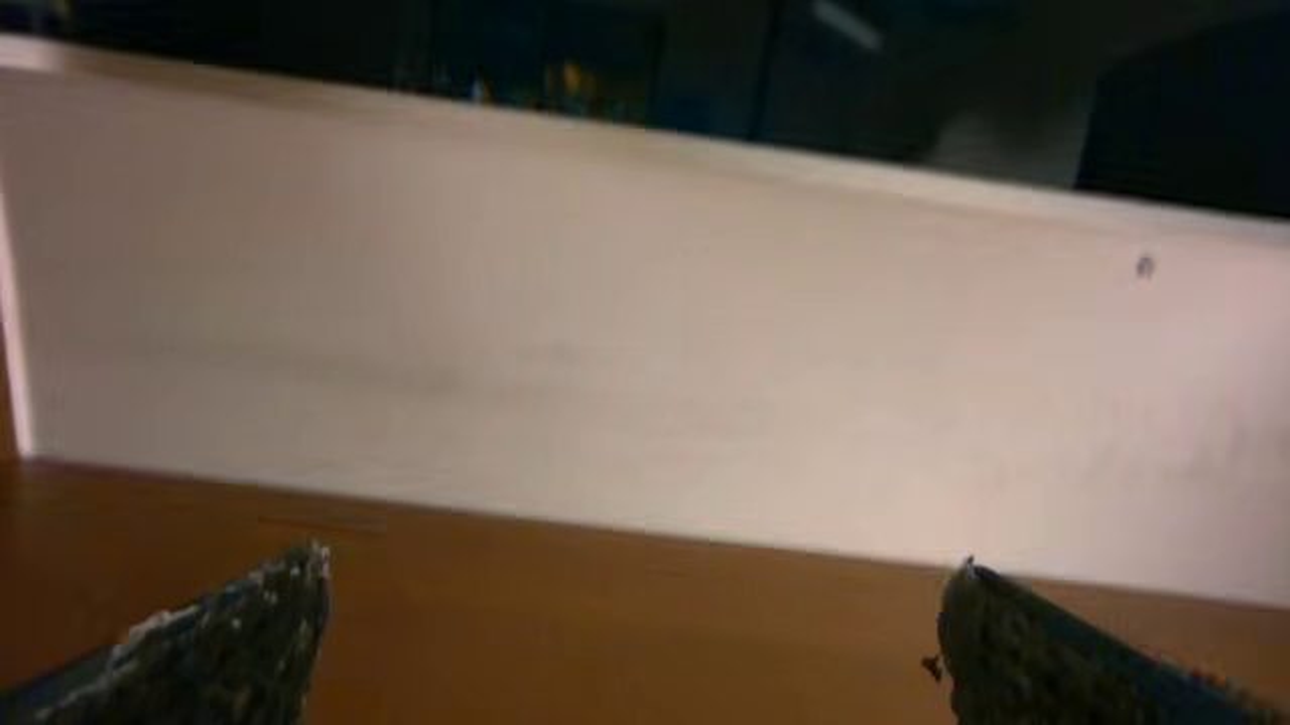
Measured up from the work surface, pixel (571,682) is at 0.0 centimetres.
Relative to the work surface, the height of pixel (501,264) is 24.8 centimetres.
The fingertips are 27.2 centimetres off the work surface.
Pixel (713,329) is 21.4 centimetres above the work surface.
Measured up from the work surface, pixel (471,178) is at 32.0 centimetres.
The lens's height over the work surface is 32.8 centimetres.
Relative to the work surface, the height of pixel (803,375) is 18.3 centimetres.
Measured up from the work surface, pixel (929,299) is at 27.2 centimetres.
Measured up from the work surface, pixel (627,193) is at 32.6 centimetres.
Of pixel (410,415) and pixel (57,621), pixel (410,415) is higher.
